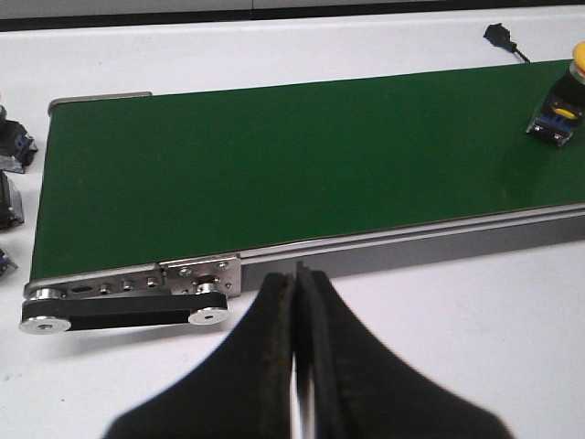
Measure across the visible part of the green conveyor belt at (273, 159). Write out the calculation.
Actual size ~ 37.5 cm
Opposite edges: (42, 192), (526, 125)
Size in pixels = sqrt((526 - 42)**2 + (192 - 125)**2) = 489 px
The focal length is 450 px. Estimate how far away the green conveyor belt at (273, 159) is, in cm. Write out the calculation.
Distance from the camera = focal length * actual size / size in pixels = 450 * 37.5 / 489 = 34.5 cm
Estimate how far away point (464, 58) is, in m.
0.53
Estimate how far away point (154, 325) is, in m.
0.30
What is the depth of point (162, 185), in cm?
31.9
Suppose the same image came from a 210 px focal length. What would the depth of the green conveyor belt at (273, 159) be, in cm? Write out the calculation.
Distance from the camera = focal length * actual size / size in pixels = 210 * 37.5 / 489 = 16.1 cm
